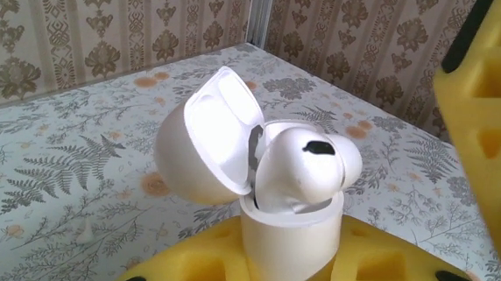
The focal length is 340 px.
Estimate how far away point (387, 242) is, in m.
0.071
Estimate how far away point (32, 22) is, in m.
0.524
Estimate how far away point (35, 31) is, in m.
0.531
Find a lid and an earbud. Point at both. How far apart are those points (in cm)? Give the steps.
Lid: pixel (203, 158), depth: about 5.7 cm
Earbud: pixel (306, 165), depth: about 6.0 cm
Gap in the image plane: about 1.8 cm
Depth gap = 6.0 - 5.7 = 0.3 cm
Distance = sqrt(gap in the image plane^2 + depth gap^2) = sqrt(1.8^2 + 0.3^2) = 1.8 cm
